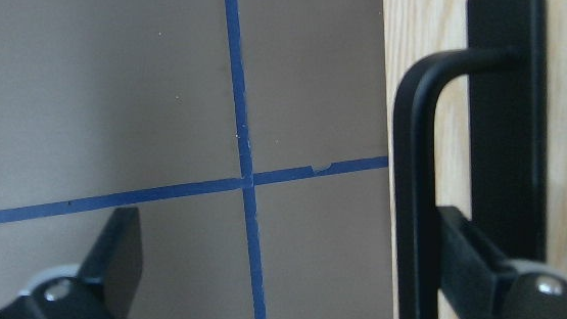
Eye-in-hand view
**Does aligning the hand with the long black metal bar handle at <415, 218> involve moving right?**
yes

